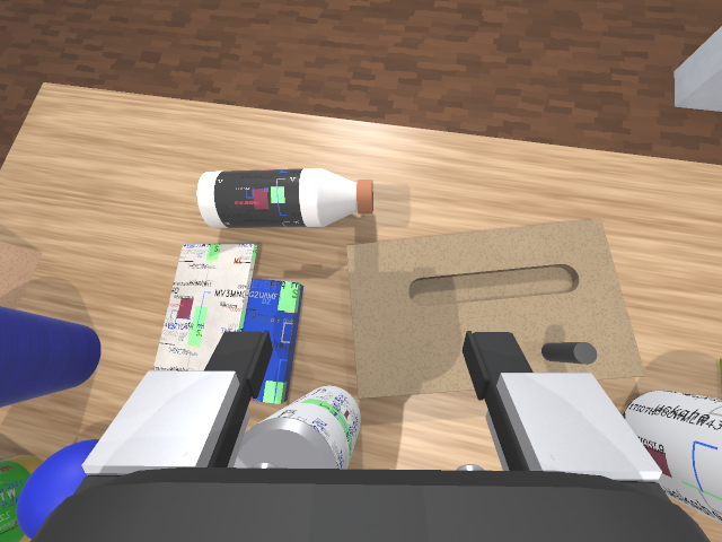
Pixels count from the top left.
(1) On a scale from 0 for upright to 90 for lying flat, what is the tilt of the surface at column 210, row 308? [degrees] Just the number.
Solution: 76
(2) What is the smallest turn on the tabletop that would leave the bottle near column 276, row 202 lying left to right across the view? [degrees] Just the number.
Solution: 1
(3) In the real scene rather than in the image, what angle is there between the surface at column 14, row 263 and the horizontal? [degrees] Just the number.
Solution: 68
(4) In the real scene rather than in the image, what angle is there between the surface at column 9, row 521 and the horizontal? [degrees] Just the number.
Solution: 90
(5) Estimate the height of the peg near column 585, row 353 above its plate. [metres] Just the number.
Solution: 0.045
